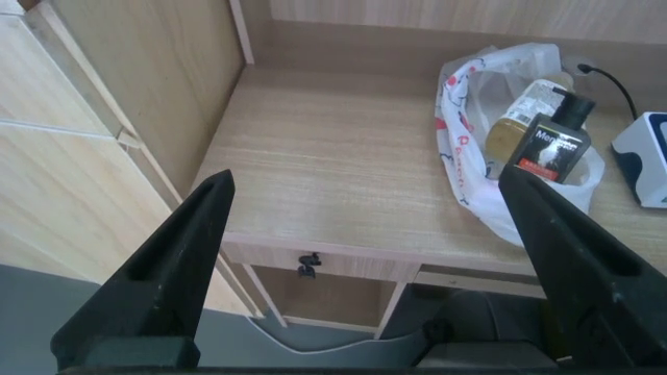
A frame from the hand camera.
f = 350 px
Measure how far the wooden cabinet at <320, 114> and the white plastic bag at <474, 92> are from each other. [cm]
25.4 cm
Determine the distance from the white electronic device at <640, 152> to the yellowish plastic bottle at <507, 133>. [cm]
17.2 cm
